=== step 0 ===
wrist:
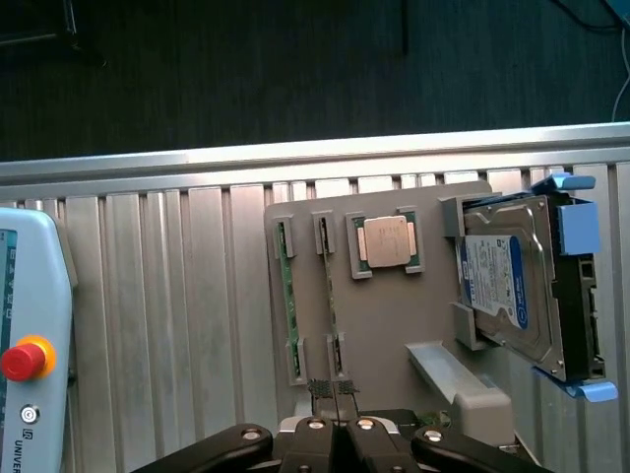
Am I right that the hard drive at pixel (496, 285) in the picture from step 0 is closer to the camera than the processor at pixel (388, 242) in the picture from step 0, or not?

Yes.

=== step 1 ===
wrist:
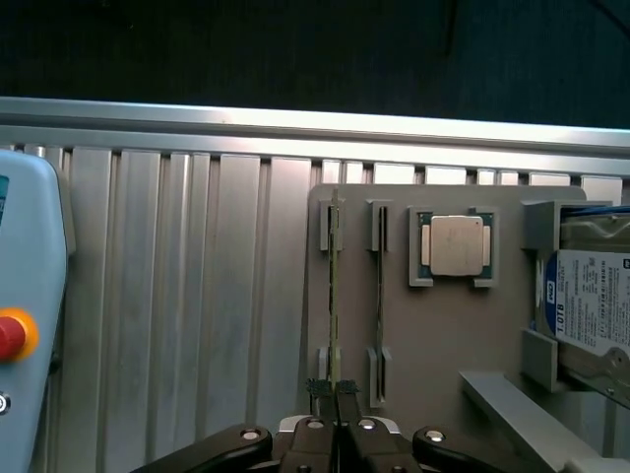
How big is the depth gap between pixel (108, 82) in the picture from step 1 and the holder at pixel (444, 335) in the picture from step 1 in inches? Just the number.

33.7

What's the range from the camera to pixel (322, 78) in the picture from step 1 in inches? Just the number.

45.0

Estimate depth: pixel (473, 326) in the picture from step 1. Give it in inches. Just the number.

11.4

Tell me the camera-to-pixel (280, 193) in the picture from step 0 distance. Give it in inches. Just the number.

14.2

